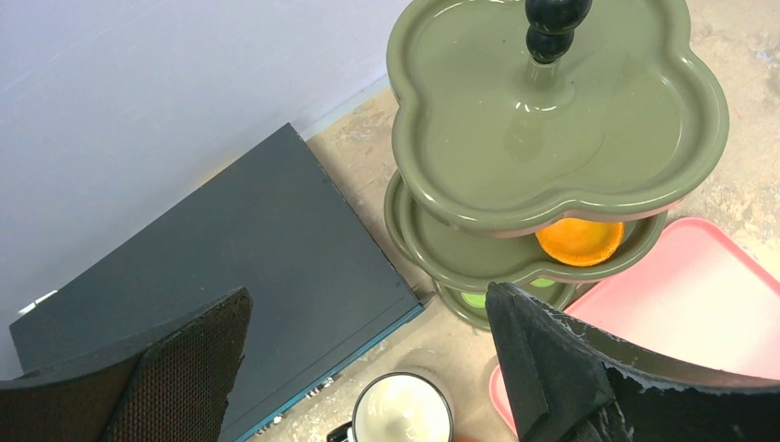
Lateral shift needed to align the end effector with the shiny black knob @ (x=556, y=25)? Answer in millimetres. 83 mm to the right
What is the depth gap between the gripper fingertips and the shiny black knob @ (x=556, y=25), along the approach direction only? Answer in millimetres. 111 mm
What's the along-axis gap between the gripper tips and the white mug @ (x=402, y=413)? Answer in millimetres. 32 mm
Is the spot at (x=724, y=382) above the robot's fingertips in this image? no
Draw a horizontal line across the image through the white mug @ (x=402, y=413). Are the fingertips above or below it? above
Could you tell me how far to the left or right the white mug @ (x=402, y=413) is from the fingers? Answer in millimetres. 14 mm to the right
